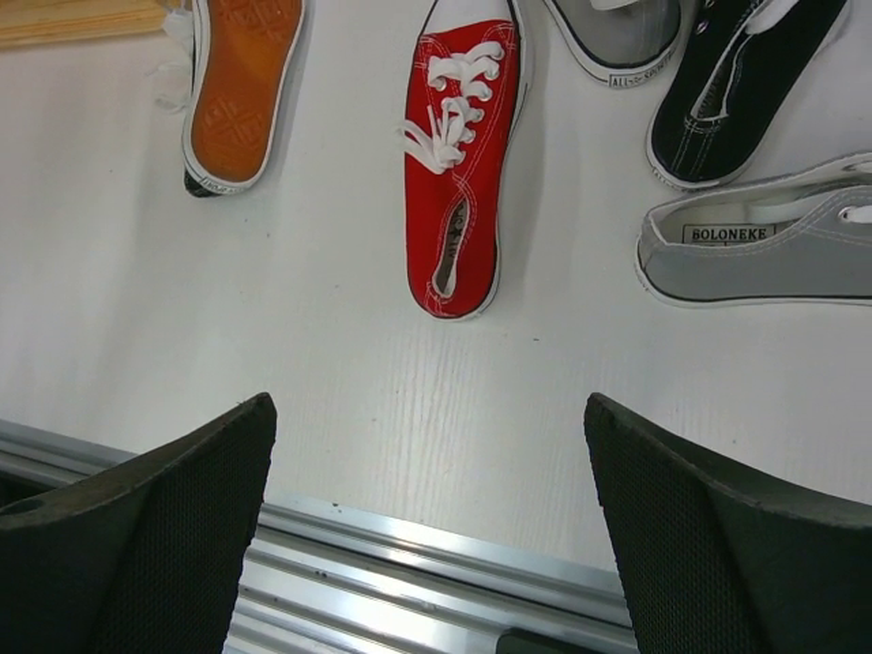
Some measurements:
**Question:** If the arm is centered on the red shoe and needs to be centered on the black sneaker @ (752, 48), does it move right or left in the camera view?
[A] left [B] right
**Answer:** B

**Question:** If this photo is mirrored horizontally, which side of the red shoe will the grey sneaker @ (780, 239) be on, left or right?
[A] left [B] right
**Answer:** A

